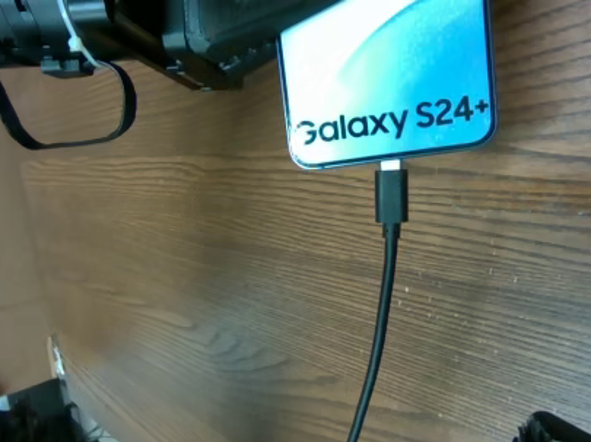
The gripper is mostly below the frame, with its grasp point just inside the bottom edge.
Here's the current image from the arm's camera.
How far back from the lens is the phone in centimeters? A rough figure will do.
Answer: 17 centimetres
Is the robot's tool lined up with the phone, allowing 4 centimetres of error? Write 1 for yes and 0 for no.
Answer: 0
